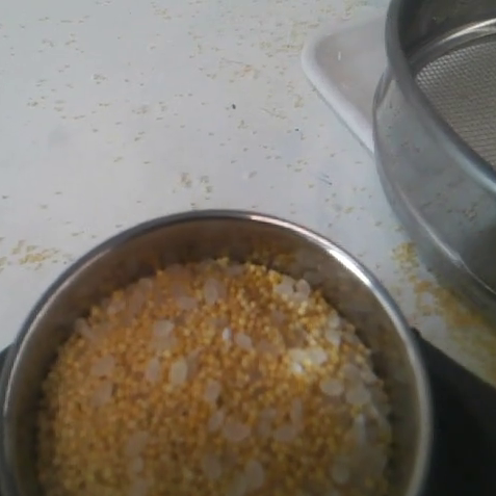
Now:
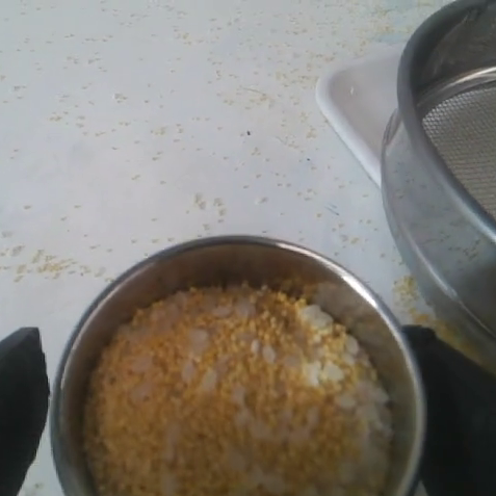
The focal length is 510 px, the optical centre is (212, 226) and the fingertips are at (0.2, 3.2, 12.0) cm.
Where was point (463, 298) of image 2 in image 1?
[466, 262]
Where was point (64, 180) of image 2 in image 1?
[44, 167]
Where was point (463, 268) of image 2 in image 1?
[463, 230]
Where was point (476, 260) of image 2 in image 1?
[476, 221]
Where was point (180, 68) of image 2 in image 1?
[160, 44]
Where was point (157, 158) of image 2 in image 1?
[140, 138]
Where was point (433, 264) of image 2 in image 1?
[432, 228]
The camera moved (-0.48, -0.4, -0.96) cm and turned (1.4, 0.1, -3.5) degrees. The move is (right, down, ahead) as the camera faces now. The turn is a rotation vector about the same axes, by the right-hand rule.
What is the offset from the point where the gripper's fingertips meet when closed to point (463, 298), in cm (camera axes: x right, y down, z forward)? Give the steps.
In image 1: (466, 262)
Lens distortion: small
Corrected for the turn = (466, 262) rotated by (-1.4, -0.1, 3.5) degrees = (462, 290)
Parallax in y = 290 - 298 = -8 px, too small to triangulate
Estimated depth: about 15.4 cm
Right of the camera = (x - centre x) * depth / focal length = (463 - 212) * 15.4 / 510 = 7.6 cm
Down from the camera = (y - centre y) * depth / focal length = (298 - 226) * 15.4 / 510 = 2.2 cm
From the fingertips = (right, down, depth) - fingertips = (7.6, 2.2, 15.4) - (0.2, 3.2, 12.0) = (7.4, -1.0, 3.4) cm
Between the fingers? no
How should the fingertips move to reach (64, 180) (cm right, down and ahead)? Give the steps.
In image 1: (44, 167)
Lens distortion: small
Corrected for the turn = (44, 167) rotated by (-1.4, -0.1, 3.5) degrees = (47, 169)
Parallax in x = 47 - 64 = -17 px
Pixels from centre = 47 - 212 = -165 px
Depth = (focal length * move right - pixels from centre * move ahead) / parallax = (510 * (-0.48) - (-165) * (-0.96)) / (-17) = (-244.8 - 158.4) / (-17) = -403.2 / (-17) = 23.7 cm
Right of the camera = (x - centre x) * depth / focal length = (64 - 212) * 23.7 / 510 = -6.9 cm
Down from the camera = (y - centre y) * depth / focal length = (180 - 226) * 23.7 / 510 = -2.1 cm
From the fingertips = (right, down, depth) - fingertips = (-6.9, -2.1, 23.7) - (0.2, 3.2, 12.0) = (-7.1, -5.3, 11.7) cm
Between the fingers? no
